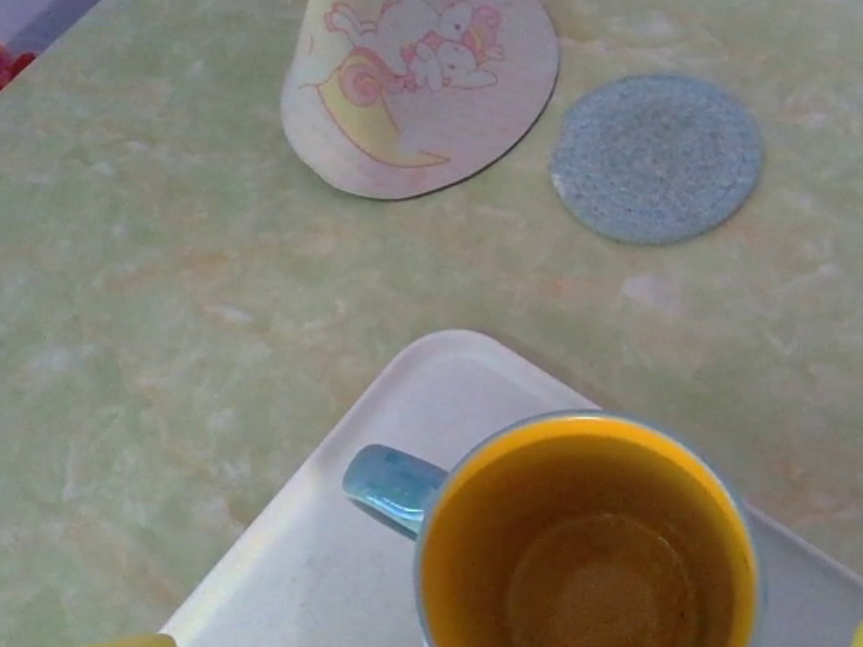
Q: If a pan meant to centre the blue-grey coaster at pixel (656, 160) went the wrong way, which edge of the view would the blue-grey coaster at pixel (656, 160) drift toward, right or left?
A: Right.
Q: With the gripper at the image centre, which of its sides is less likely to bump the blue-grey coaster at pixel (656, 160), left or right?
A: Left.
